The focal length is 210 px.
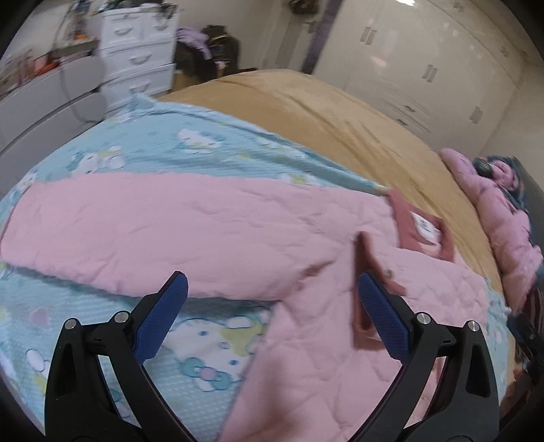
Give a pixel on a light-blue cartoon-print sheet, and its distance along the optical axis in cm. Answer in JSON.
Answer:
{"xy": [163, 159], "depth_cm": 30.2}

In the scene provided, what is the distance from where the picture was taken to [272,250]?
0.211 meters

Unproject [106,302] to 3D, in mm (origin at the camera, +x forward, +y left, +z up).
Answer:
(155, 174, -91)

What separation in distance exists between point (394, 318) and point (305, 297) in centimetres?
15.2

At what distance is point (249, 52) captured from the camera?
2235mm

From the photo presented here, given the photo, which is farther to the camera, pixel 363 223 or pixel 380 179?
pixel 380 179

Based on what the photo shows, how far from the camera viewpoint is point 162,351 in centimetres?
14.9

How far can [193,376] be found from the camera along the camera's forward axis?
144 millimetres

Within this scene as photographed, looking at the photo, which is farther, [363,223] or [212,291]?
[363,223]

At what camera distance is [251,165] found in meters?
0.360

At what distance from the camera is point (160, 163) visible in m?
0.298

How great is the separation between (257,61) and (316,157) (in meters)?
3.018

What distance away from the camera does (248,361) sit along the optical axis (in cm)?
17.3

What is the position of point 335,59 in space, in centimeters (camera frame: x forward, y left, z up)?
(177.3, -70.6, 175.2)

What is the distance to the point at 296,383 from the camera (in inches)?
5.77

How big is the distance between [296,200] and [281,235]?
0.074 m

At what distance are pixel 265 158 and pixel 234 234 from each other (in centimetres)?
21.4

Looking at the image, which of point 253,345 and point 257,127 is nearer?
point 253,345
